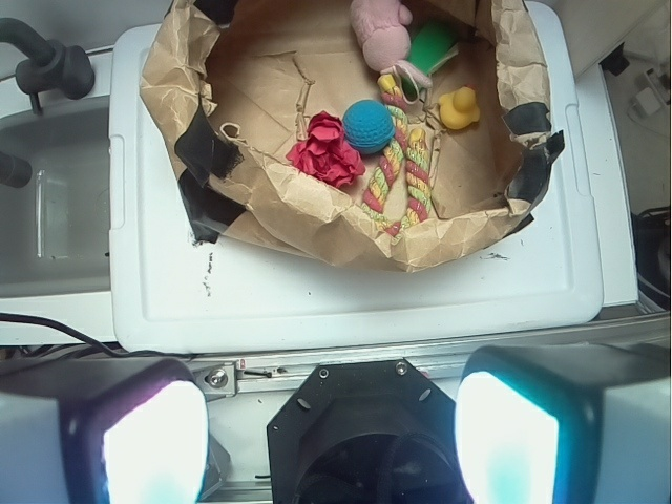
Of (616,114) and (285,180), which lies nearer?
(285,180)

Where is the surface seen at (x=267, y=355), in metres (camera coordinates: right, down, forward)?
(-0.044, 0.082, 0.289)

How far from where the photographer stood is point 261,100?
11.79 inches

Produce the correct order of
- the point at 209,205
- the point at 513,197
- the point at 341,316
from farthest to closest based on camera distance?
the point at 341,316 → the point at 209,205 → the point at 513,197

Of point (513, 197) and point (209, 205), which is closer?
point (513, 197)

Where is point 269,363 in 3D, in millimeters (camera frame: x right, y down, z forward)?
(-42, 89, 287)

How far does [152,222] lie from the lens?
0.299 metres

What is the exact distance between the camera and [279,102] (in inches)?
11.79

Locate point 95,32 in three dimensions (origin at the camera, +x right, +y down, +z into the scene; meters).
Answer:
(-0.218, -0.219, 0.310)

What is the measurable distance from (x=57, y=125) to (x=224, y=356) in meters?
0.274

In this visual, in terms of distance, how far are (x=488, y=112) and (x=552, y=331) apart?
0.194m

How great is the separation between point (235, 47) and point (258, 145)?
0.303 feet

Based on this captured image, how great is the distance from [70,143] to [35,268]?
12.2 cm

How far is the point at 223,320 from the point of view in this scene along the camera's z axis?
0.291 m

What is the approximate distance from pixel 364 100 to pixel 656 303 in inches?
12.52

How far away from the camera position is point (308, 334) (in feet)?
0.946

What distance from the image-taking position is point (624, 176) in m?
0.291

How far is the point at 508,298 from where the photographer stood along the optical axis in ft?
0.936

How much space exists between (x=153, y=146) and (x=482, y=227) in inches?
10.94

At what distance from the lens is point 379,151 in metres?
0.293

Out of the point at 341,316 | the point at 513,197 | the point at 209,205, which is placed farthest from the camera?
the point at 341,316

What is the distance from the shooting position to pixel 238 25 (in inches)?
11.32
